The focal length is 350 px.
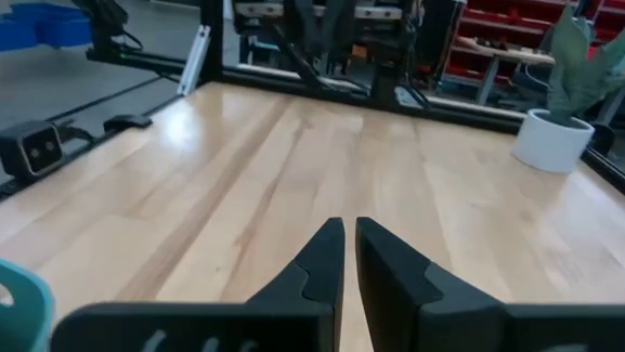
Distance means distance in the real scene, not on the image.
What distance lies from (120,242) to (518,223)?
0.415 m

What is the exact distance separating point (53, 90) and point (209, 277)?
3039mm

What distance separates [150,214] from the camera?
1.086 feet

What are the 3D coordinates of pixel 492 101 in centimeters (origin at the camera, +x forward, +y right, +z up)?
(351.2, 181.3, 75.5)

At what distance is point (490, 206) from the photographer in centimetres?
43.0

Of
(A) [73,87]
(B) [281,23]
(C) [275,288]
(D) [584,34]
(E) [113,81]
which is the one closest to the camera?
(C) [275,288]

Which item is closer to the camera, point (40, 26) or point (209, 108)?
point (209, 108)

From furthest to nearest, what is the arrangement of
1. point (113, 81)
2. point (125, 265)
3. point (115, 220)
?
1. point (113, 81)
2. point (115, 220)
3. point (125, 265)

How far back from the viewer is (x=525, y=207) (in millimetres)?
439

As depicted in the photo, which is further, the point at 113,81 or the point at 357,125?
the point at 113,81

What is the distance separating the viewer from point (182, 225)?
324mm

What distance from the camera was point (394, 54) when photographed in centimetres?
65.2

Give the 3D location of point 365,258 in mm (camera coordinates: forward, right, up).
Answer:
(89, 13, -21)

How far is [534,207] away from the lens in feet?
1.451

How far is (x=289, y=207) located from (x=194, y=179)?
115 millimetres

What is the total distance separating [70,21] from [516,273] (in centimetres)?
359.8

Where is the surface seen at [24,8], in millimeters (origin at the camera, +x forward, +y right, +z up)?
(2744, -2291, 1335)

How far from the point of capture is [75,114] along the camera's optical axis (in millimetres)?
2278

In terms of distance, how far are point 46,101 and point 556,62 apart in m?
2.921

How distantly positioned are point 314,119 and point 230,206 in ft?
0.934

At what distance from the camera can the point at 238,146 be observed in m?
0.478

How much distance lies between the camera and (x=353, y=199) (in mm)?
401

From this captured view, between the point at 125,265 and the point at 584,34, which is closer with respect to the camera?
the point at 125,265
